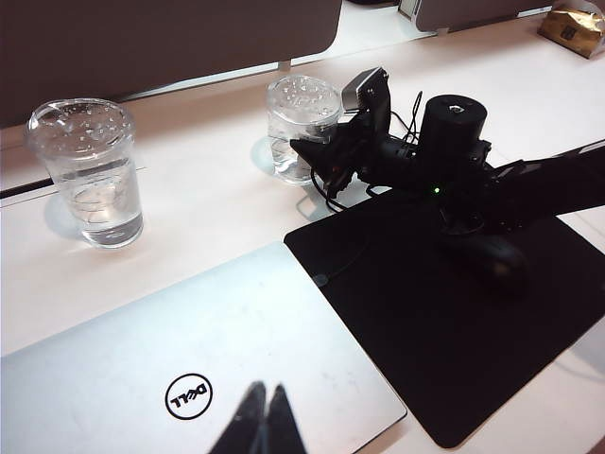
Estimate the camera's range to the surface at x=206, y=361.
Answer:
40.3 centimetres
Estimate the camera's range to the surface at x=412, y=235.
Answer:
55.5 centimetres
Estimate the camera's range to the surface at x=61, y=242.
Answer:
49.3 centimetres
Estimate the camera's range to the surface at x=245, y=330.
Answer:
42.8 centimetres
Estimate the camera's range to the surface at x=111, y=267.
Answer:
47.8 centimetres
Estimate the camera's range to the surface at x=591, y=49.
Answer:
94.1 centimetres
